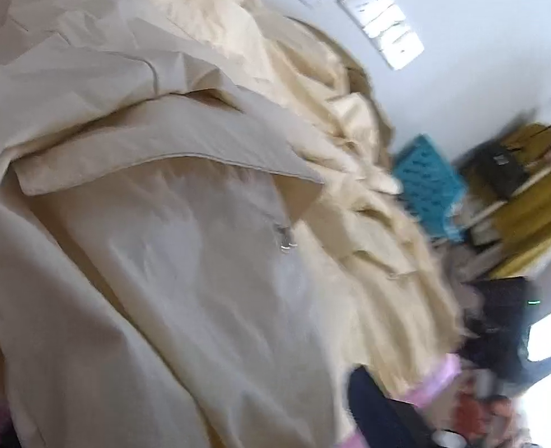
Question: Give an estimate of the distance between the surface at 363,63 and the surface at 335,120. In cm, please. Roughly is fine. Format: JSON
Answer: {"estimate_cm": 38}

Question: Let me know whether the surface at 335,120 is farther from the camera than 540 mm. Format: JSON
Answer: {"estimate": false}

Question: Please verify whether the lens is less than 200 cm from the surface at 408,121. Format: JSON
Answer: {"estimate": true}

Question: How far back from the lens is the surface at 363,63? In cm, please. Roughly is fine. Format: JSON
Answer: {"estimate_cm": 64}

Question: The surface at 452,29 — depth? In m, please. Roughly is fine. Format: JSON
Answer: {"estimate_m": 0.62}

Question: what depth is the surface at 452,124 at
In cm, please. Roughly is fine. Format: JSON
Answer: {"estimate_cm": 96}

